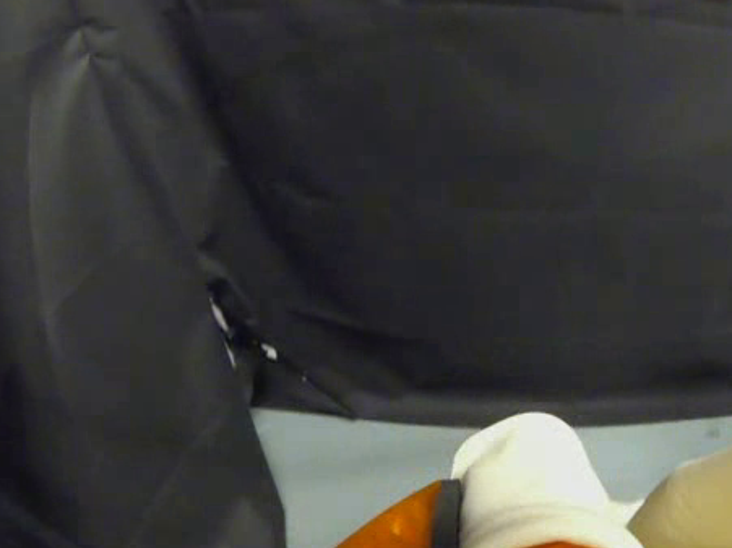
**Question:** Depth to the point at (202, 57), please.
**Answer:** 80.0 centimetres

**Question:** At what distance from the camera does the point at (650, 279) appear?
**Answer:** 92.7 centimetres

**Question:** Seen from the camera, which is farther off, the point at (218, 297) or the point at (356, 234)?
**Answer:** The point at (218, 297)

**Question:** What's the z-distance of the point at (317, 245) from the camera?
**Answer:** 102.6 centimetres

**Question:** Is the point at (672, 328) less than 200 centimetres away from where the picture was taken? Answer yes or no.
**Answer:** Yes

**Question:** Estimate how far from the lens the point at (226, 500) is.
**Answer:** 102.7 centimetres

